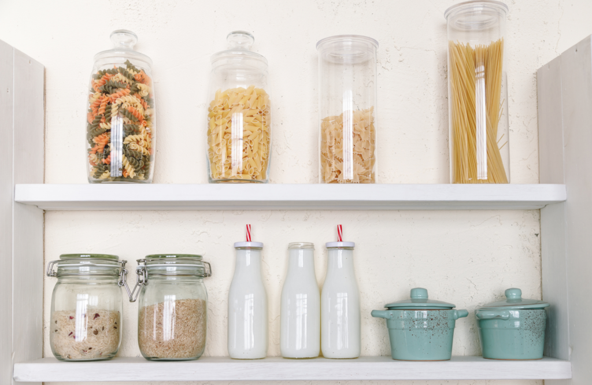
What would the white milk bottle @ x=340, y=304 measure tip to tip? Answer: 0.20 metres or so.
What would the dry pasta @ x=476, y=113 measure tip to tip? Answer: 0.24 metres or so.
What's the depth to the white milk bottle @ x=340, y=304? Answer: Estimated at 1.30 metres.
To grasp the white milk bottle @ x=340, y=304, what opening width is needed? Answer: Just about 0.07 metres.
